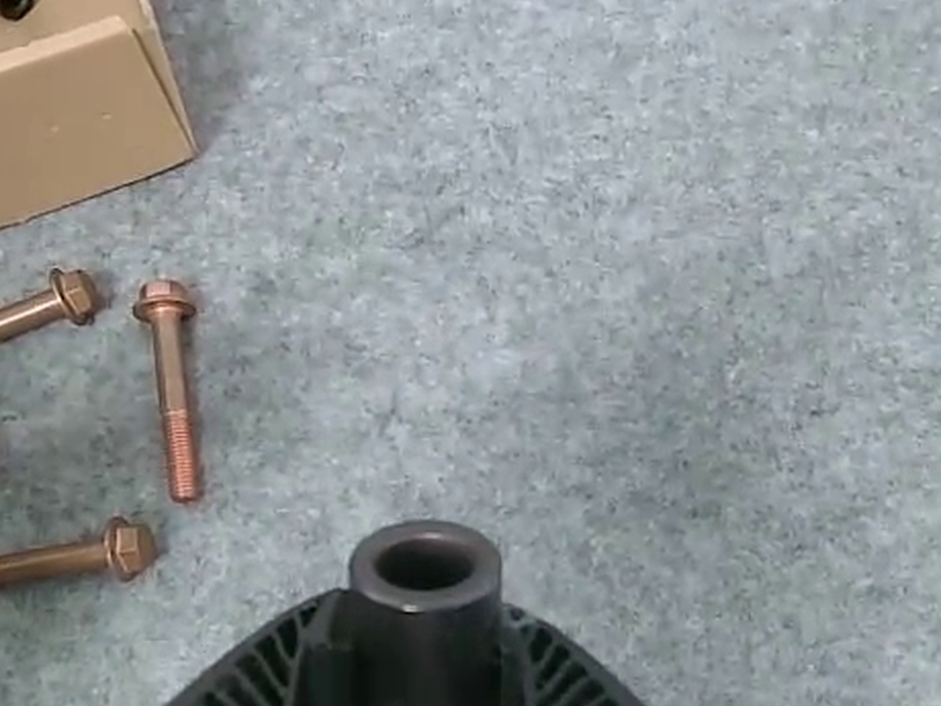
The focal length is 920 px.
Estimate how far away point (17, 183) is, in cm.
31.2
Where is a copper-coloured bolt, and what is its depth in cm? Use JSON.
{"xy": [70, 299], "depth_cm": 30.9}
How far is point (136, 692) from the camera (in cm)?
28.7
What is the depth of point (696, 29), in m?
0.354
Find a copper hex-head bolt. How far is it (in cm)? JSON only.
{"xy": [164, 303], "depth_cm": 30.7}
